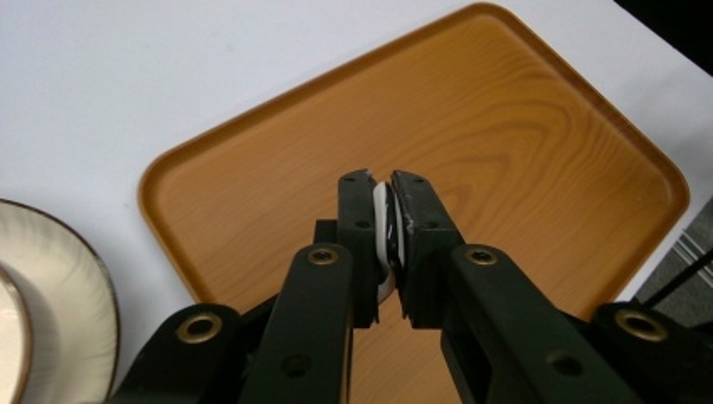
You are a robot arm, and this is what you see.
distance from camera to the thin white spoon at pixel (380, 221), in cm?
~9.5 centimetres
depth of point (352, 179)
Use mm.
~118 millimetres
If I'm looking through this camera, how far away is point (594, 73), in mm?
~375 millimetres
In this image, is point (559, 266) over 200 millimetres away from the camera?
yes
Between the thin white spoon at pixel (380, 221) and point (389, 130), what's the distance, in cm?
~20.8 centimetres
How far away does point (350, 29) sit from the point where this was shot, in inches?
~13.0 inches
